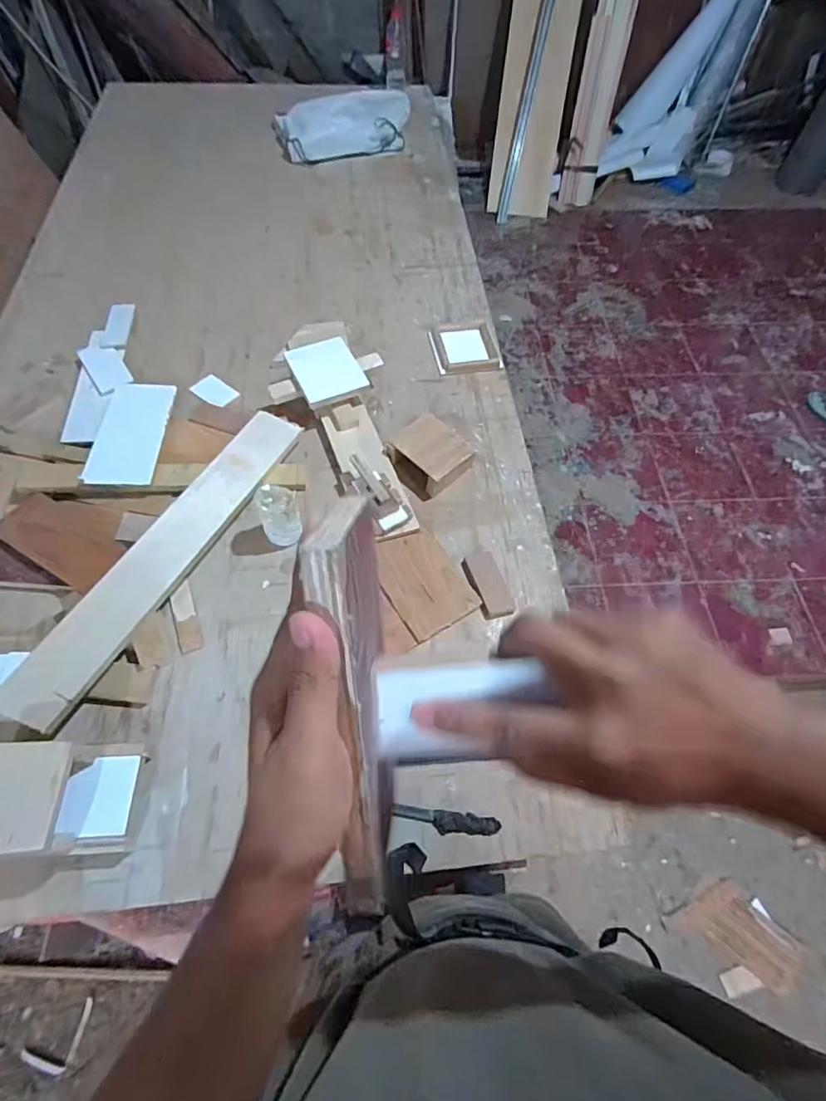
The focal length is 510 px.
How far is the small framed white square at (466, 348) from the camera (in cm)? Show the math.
Endpoints: (433, 350), (498, 350)
Physical size ≈ 14.8 cm
Size in the image = 498 − 433 = 65 px
Depth = focal length × physical size ÷ size in the image = 510 × 14.8 ÷ 65 = 116.1 cm
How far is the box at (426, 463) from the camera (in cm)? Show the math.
Endpoints: (399, 480), (455, 430)
Physical size ≈ 14.4 cm
Size in the image = √((455 − 399)² + (480 − 430)²) = 75 px
Depth = focal length × physical size ÷ size in the image = 510 × 14.4 ÷ 75 = 97.9 cm
